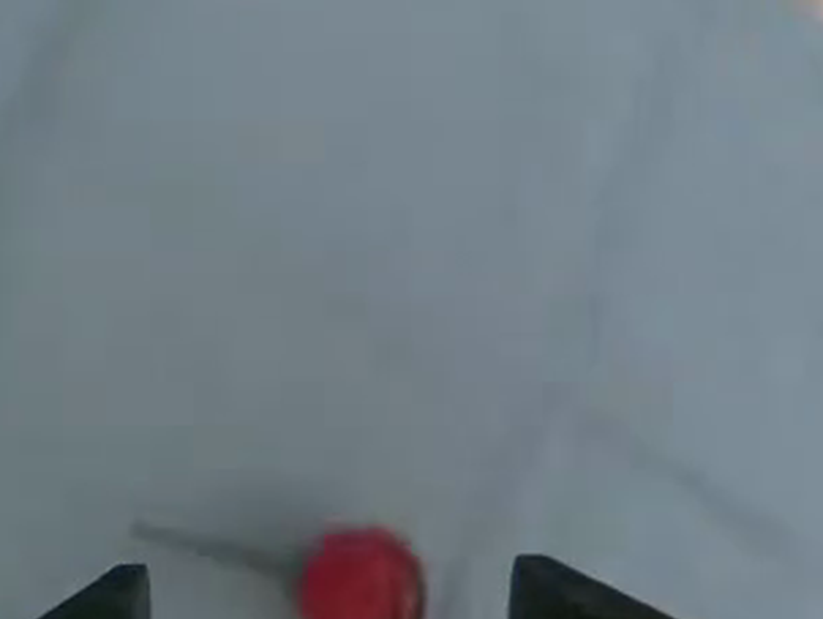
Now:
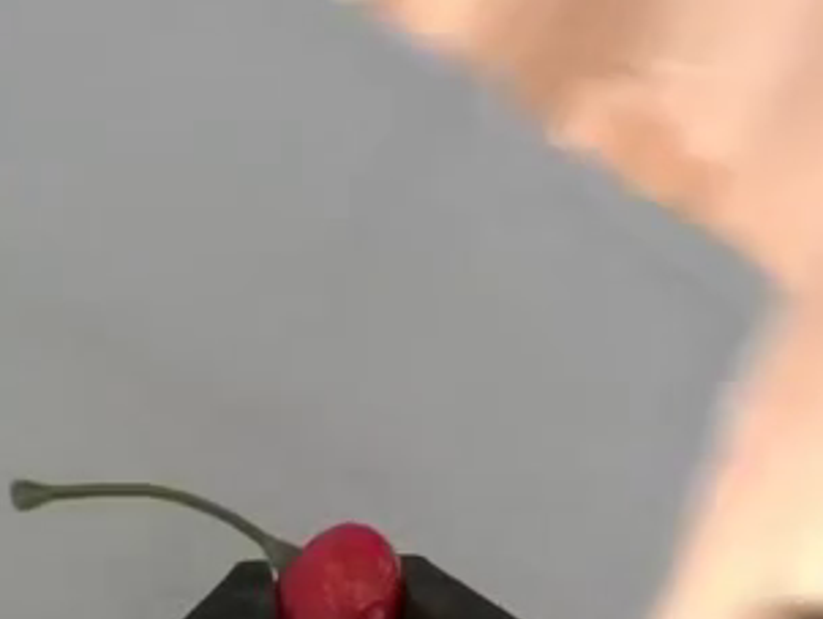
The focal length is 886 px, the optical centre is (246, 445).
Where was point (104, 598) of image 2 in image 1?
[424, 520]
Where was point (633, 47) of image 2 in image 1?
out of view
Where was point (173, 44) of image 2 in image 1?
out of view
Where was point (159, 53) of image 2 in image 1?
out of view
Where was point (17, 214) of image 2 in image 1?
[294, 106]
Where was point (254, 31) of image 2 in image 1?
out of view
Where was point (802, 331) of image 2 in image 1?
out of view
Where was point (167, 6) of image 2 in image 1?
out of view
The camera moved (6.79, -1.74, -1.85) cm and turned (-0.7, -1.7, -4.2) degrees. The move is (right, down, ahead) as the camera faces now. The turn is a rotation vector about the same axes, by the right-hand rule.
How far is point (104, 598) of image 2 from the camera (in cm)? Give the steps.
Match in image 1: (424, 520)
Lens distortion: small
Corrected for the turn = (424, 520) rotated by (0.7, 1.7, 4.2) degrees = (446, 523)
Parallax in x = 446 - 104 = 342 px
Pixels from centre = 446 - 246 = 200 px
Depth = (focal length · move right - pixels from centre · move ahead) / parallax = (886 · 6.79 - 200 · (-1.85)) / 342 = (6015.94 - (-370)) / 342 = 6385.94 / 342 = 18.7 cm
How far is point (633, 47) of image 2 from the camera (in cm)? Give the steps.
Match in image 1: out of view, so can't triangulate
Estimated depth ≈ 23.4 cm
